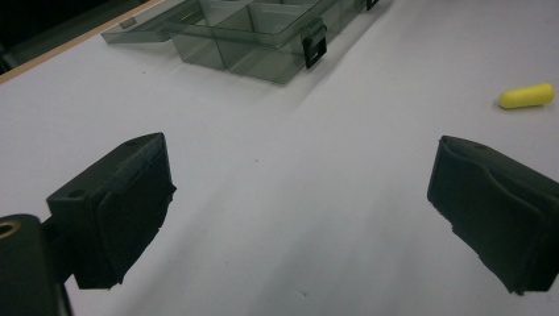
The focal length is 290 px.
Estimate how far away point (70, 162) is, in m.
0.205
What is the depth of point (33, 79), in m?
0.315
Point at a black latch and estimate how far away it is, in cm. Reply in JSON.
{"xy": [313, 33], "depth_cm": 21.3}
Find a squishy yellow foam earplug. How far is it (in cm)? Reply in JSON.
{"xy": [537, 95], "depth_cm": 16.3}
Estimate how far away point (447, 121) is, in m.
0.173
